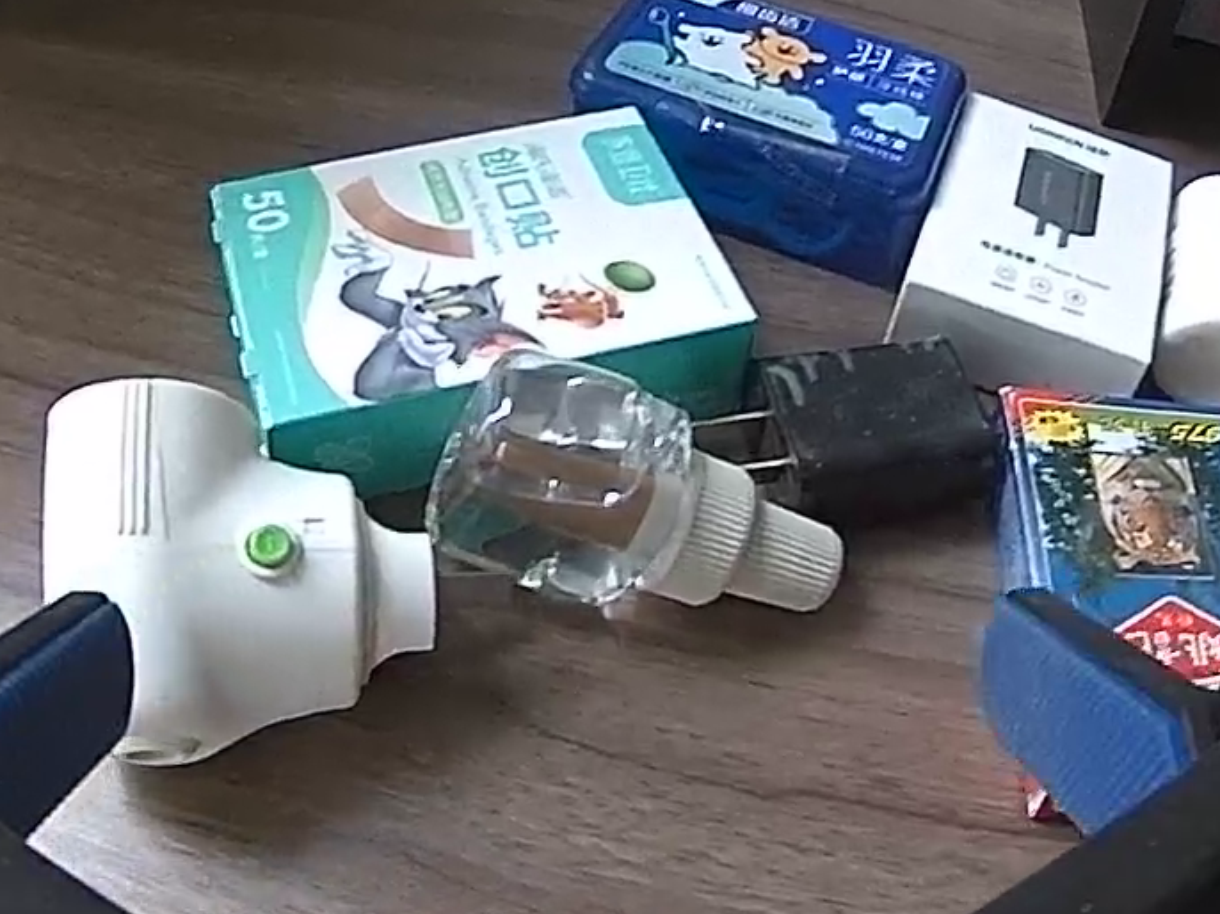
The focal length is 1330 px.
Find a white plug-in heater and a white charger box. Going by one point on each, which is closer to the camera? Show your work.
White plug-in heater: pixel (192, 578), depth ≈ 19.7 cm
White charger box: pixel (1037, 244), depth ≈ 28.6 cm
Compare the depths: 19.7 < 28.6
Closer: white plug-in heater
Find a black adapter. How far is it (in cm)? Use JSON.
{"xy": [881, 440], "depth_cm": 25.3}
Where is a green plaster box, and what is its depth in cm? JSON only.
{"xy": [472, 278], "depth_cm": 26.3}
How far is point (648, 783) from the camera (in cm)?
22.4
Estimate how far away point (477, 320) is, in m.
0.256
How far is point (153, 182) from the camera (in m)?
0.323
